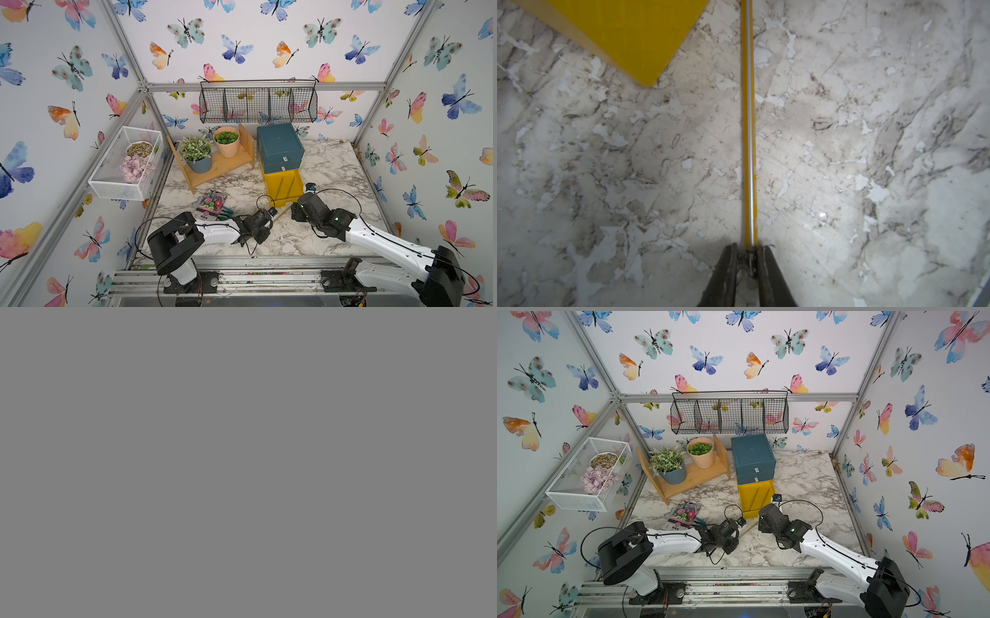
**Question:** Relative to my fingertips, how far to the side is the gold pencil @ [749, 133]?
**Answer:** Right: 2 mm

**Question:** Along the direction of approach, how far does the gold pencil @ [749, 133] lie ahead of the tips?
**Answer:** Approximately 36 mm

**Question:** In the wrist cam view, is the gold pencil @ [749, 133] up or down from where the gripper points, and by how much?
**Answer:** Up: 53 mm

